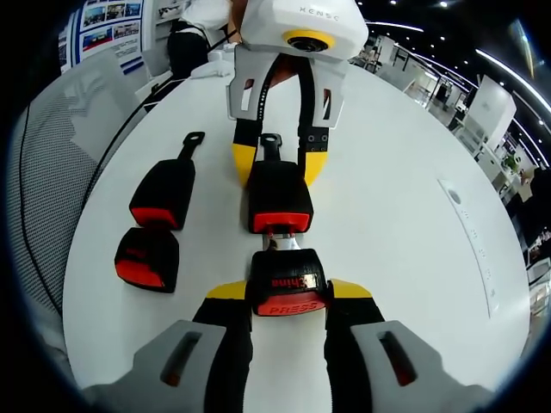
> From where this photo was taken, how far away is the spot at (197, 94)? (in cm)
33.2 centimetres
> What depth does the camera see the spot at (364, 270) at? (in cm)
14.6 centimetres
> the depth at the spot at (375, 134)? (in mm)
296 millimetres
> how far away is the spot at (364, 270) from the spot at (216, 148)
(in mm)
218 millimetres
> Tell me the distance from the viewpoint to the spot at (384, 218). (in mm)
185 millimetres
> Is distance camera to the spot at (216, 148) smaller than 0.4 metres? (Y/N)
Y
